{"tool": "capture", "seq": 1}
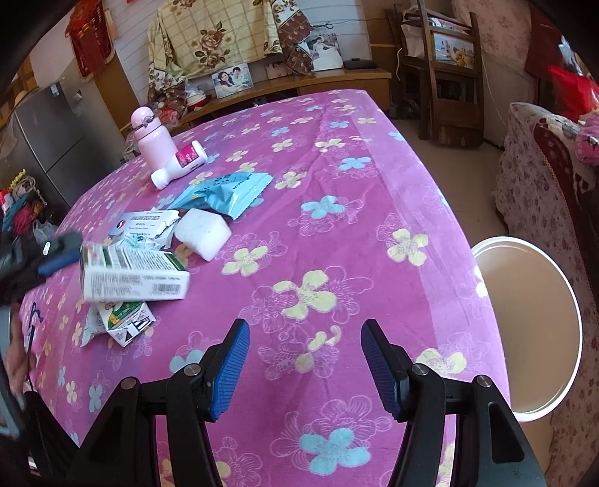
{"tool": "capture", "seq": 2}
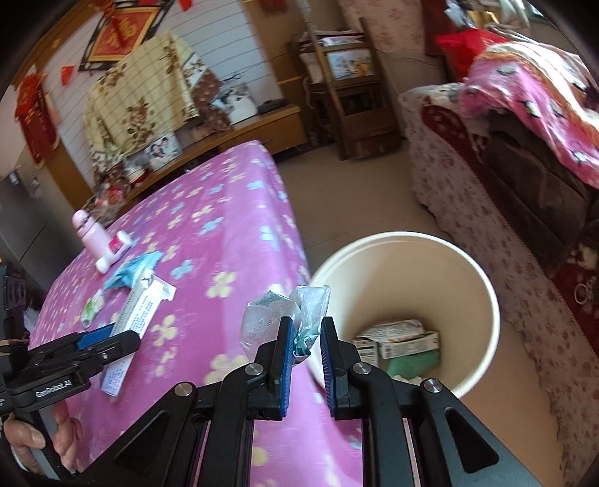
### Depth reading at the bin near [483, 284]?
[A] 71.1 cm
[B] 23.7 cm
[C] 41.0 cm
[B] 23.7 cm

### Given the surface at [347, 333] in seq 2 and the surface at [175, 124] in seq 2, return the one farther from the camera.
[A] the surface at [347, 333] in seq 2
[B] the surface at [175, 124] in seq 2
[B] the surface at [175, 124] in seq 2

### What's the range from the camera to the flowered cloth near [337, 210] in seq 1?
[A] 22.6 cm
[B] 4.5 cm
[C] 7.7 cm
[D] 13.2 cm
[A] 22.6 cm

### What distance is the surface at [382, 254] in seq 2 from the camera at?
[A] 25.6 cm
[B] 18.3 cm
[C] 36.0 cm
[C] 36.0 cm

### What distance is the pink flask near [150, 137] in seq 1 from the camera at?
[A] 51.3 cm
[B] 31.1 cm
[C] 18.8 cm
[B] 31.1 cm

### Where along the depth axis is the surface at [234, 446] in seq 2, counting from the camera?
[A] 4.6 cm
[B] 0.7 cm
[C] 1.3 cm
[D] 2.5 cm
[A] 4.6 cm

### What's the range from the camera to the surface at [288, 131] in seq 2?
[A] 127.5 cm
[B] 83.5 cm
[A] 127.5 cm

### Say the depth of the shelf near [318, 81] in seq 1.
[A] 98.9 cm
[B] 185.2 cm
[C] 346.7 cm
[A] 98.9 cm

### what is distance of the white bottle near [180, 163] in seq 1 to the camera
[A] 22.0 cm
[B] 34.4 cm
[B] 34.4 cm

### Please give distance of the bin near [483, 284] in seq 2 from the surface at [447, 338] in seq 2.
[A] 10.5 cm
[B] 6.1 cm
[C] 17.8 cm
[C] 17.8 cm

